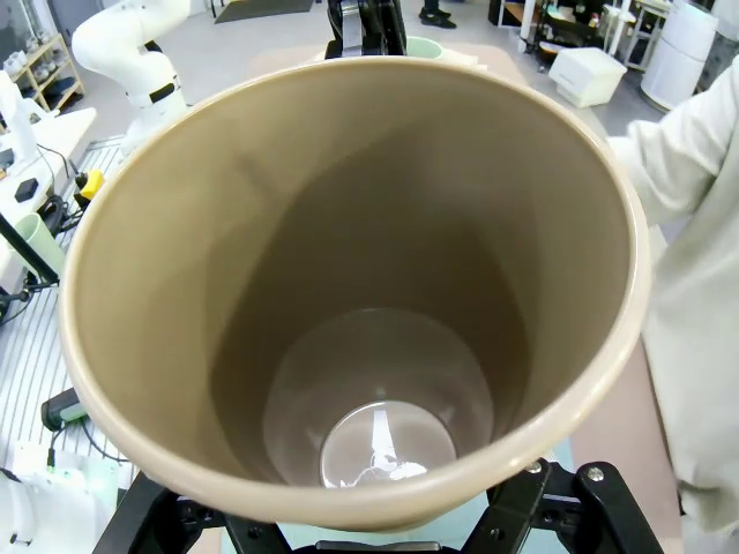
How much distance separates the camera from the spot at pixel (117, 529)?
A) 0.07 m
B) 0.02 m
C) 0.01 m
D) 0.03 m
A
Distance of the spot at pixel (616, 43) relative to the spot at pixel (171, 299)?
A) 1.83 m
B) 3.27 m
C) 5.85 m
D) 1.02 m
B
Estimate how far from the lens the spot at pixel (171, 299) is.
A) 0.05 m
B) 0.10 m
B
Tell me the distance from the viewpoint to the spot at pixel (350, 72).
A) 0.10 m
B) 0.03 m
C) 0.02 m
D) 0.06 m
A
Could you figure out which of the spot at pixel (385, 380) and the spot at pixel (616, 43) is farther away?
A) the spot at pixel (616, 43)
B) the spot at pixel (385, 380)
A
Farther one, the spot at pixel (616, 46) or the spot at pixel (409, 132)?
A) the spot at pixel (409, 132)
B) the spot at pixel (616, 46)
B
Taking depth into account, what's the distance between the spot at pixel (385, 380) and the spot at pixel (350, 72)?
A) 0.06 m
B) 0.11 m
B
